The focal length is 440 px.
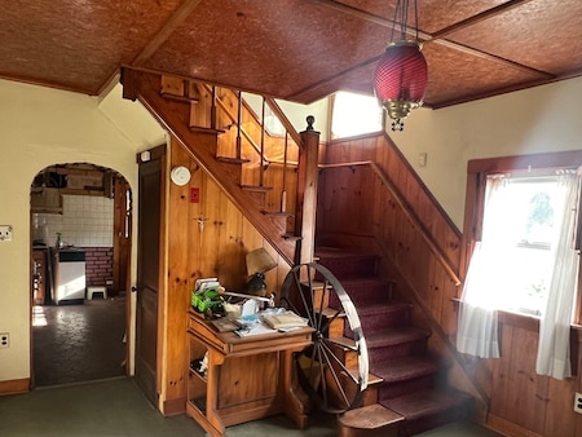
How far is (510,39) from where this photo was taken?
2460 mm

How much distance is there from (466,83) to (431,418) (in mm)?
2487

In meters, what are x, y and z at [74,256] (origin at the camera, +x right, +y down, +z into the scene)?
(-3.68, 0.66, 7.37)

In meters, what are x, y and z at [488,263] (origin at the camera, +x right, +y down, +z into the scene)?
(1.51, 0.35, 3.42)

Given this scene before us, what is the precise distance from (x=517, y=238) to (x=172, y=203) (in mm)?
2607

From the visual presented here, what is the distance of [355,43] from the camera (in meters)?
2.52

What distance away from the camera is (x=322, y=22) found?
7.42 ft

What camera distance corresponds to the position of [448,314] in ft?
12.3

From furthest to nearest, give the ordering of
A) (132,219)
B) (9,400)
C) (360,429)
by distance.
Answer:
(132,219), (9,400), (360,429)

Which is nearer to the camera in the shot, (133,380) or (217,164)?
(217,164)

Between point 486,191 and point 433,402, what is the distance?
5.53 feet

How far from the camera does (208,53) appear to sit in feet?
8.98

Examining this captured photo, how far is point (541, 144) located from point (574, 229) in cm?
66

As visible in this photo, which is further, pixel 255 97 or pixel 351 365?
pixel 255 97

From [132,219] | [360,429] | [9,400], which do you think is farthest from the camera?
[132,219]

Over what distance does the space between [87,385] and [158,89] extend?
105 inches

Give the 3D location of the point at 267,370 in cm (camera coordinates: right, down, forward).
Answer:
(-20, 123, 348)

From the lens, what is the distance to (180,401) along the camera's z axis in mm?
3404

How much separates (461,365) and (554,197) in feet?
4.93

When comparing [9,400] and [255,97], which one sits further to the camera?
[255,97]

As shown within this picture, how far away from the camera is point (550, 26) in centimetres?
229

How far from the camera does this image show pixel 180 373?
3408 mm

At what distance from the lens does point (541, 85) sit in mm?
3190
